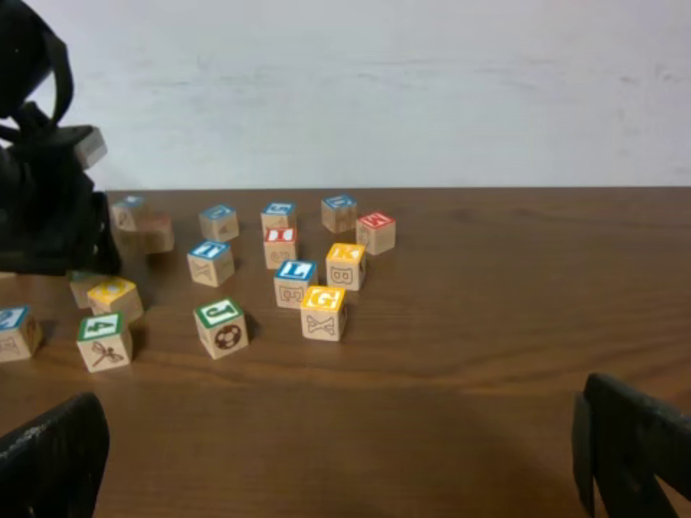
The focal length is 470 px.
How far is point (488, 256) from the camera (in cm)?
45.6
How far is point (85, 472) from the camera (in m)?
0.086
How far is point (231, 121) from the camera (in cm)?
58.9
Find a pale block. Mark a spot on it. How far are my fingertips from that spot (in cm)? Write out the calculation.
Where the fingertips would meet: at (330, 428), depth: about 9.5 cm
Pale block: at (10, 333), depth: about 34.5 cm
Ahead = object depth - fingertip depth = 34.5 - 9.5 = 25.0 cm
Right of the fingertips: about -23.8 cm
Down from the fingertips: about 2.2 cm
Total distance = sqrt(ahead^2 + right^2 + down^2) = sqrt(25.0^2 + (-23.8)^2 + 2.2^2) = 34.6 cm
